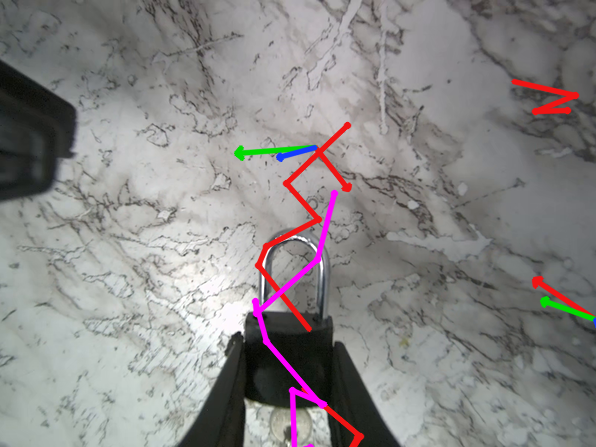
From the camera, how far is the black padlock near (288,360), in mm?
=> Roughly 86 mm.
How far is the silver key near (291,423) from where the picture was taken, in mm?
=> Roughly 90 mm.
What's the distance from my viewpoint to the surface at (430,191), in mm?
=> Roughly 119 mm.
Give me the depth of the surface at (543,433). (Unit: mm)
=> Roughly 128 mm.
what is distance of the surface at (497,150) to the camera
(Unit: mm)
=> Roughly 116 mm.
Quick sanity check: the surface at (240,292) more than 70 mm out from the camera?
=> Yes.
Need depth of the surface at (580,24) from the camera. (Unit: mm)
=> Roughly 110 mm.
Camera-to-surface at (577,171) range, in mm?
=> Roughly 116 mm.
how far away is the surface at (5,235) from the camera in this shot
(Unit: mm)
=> Roughly 129 mm.
